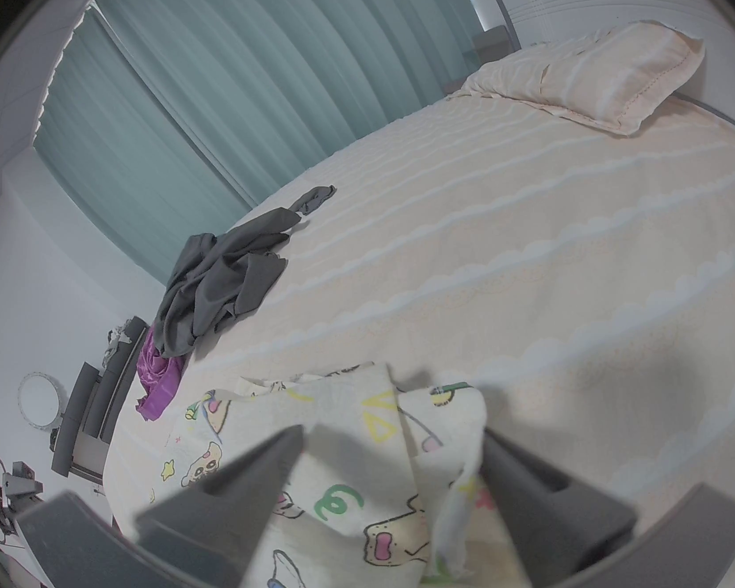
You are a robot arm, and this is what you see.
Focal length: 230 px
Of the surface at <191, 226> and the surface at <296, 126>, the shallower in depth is the surface at <296, 126>.
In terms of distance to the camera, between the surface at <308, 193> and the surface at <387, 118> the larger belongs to the surface at <387, 118>.
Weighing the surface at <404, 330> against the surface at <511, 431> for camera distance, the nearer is the surface at <511, 431>.
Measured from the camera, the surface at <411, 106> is 106.8 cm away.
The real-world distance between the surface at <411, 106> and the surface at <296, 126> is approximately 65.5 cm.
